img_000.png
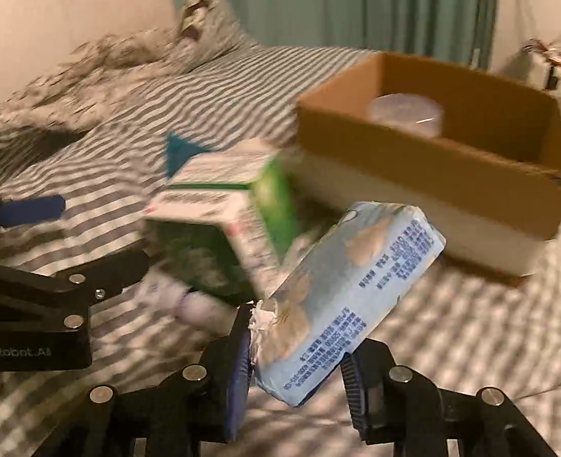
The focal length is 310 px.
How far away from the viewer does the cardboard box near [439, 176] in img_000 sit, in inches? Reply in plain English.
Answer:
As far as I can tell, the cardboard box near [439, 176] in img_000 is 7.3 inches from the camera.
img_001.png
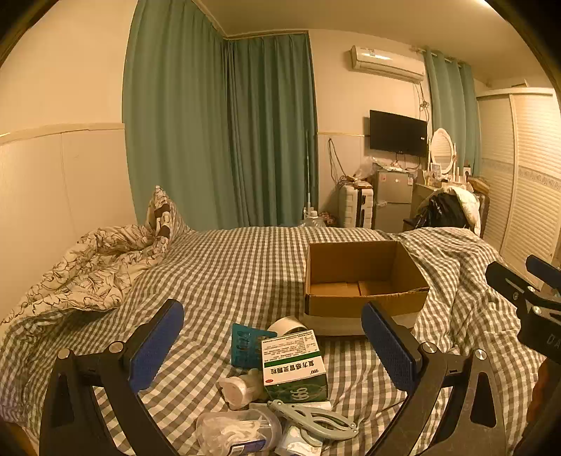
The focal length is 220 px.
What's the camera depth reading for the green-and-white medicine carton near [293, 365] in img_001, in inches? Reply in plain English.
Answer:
The z-distance from the camera to the green-and-white medicine carton near [293, 365] in img_001 is 9.3 inches.
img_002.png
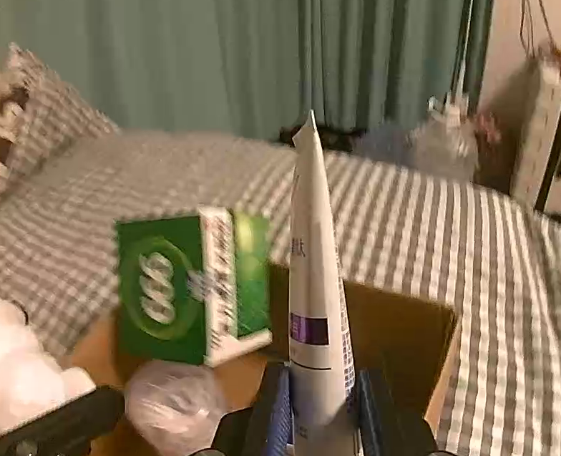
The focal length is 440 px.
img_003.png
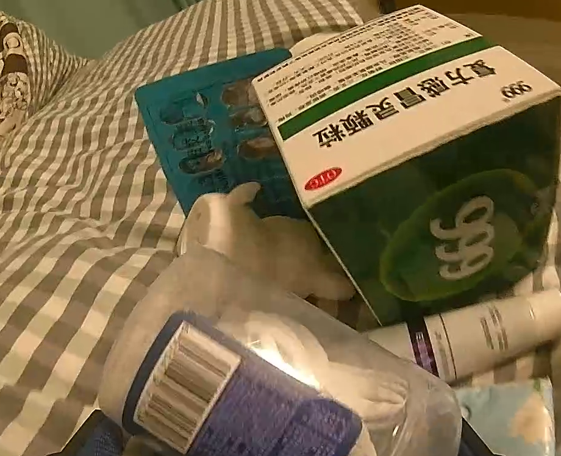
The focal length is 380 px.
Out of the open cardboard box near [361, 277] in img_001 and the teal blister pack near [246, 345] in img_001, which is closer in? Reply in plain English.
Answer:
Between the teal blister pack near [246, 345] in img_001 and the open cardboard box near [361, 277] in img_001, the nearer to the camera turns out to be the teal blister pack.
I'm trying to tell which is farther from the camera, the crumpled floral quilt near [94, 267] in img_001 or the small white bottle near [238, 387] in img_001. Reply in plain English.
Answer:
Of the pair the crumpled floral quilt near [94, 267] in img_001 and the small white bottle near [238, 387] in img_001, the one farther out is the crumpled floral quilt.
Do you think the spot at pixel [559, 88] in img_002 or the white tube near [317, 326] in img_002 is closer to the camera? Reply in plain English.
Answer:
Between the spot at pixel [559, 88] in img_002 and the white tube near [317, 326] in img_002, the lens is nearest to the white tube near [317, 326] in img_002.
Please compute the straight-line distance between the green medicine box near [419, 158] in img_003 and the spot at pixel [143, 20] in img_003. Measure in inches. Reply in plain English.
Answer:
The direct distance between the green medicine box near [419, 158] in img_003 and the spot at pixel [143, 20] in img_003 works out to 71.0 inches.
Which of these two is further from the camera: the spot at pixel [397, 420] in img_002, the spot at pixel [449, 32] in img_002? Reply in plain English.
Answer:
From the camera's viewpoint, the farther of the spot at pixel [397, 420] in img_002 and the spot at pixel [449, 32] in img_002 is the spot at pixel [449, 32] in img_002.
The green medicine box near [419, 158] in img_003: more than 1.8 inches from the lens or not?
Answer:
Yes.
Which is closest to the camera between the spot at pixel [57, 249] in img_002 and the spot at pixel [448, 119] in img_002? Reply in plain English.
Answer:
Of the spot at pixel [57, 249] in img_002 and the spot at pixel [448, 119] in img_002, the lower depth value goes to the spot at pixel [57, 249] in img_002.
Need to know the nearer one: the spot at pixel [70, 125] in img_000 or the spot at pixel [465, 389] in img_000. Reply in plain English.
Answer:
Out of the spot at pixel [70, 125] in img_000 and the spot at pixel [465, 389] in img_000, closest to the camera is the spot at pixel [465, 389] in img_000.
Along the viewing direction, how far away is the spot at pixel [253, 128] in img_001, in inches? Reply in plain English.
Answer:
The z-distance from the camera to the spot at pixel [253, 128] in img_001 is 84.0 inches.
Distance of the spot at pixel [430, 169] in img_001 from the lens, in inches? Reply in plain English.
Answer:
Measured from the camera, the spot at pixel [430, 169] in img_001 is 72.5 inches away.
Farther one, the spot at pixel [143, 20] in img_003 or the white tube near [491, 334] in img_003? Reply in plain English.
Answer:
Of the two, the spot at pixel [143, 20] in img_003 and the white tube near [491, 334] in img_003, the farther is the spot at pixel [143, 20] in img_003.
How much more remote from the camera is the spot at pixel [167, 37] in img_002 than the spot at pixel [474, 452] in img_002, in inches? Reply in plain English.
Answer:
Relative to the camera, the spot at pixel [167, 37] in img_002 is deeper than the spot at pixel [474, 452] in img_002 by 39.9 inches.
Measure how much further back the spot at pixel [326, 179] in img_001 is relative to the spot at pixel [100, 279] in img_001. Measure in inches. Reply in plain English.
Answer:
The extra depth of the spot at pixel [326, 179] in img_001 over the spot at pixel [100, 279] in img_001 is 70.3 inches.
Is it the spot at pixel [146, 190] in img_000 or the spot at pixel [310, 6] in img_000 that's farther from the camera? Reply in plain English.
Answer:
Between the spot at pixel [146, 190] in img_000 and the spot at pixel [310, 6] in img_000, the object deeper in the scene is the spot at pixel [310, 6] in img_000.
